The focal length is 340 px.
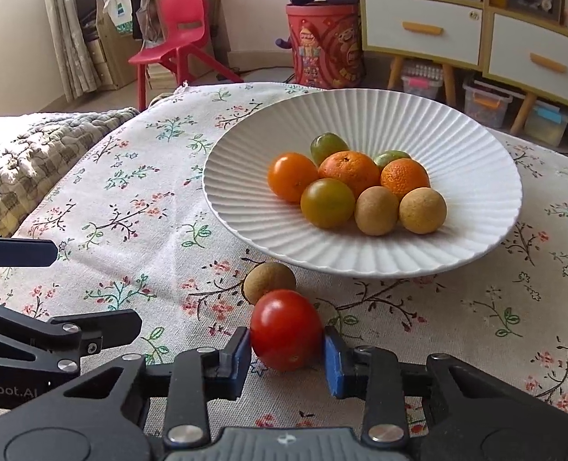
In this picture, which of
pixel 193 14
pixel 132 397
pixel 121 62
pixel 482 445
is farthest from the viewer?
pixel 121 62

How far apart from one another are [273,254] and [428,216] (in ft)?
0.269

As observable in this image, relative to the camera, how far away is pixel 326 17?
0.956 meters

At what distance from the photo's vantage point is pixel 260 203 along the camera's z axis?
20.9cm

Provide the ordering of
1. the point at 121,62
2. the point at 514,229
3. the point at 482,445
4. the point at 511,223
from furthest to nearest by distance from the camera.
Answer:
the point at 121,62 → the point at 514,229 → the point at 511,223 → the point at 482,445

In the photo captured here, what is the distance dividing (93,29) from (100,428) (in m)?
2.156

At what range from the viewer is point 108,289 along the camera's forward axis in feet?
0.657

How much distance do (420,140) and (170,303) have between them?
21.9cm

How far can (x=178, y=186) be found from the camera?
271mm

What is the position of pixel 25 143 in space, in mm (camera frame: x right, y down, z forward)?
(-304, -110, 307)

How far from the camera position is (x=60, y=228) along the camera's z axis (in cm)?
25.0

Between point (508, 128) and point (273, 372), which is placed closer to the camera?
point (273, 372)

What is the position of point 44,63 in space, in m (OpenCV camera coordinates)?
(-1.379, -1.006, 1.431)

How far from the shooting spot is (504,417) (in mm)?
51

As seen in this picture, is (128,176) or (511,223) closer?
(511,223)

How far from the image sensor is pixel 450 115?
24.2cm

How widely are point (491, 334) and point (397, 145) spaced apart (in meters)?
0.162

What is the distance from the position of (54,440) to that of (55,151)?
384mm

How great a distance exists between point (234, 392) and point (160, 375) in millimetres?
22

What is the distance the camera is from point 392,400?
6.5 centimetres

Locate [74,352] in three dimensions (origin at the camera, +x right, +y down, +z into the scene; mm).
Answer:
(-78, 44, 103)

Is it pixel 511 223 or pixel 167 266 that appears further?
pixel 167 266

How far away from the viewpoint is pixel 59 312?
192 mm
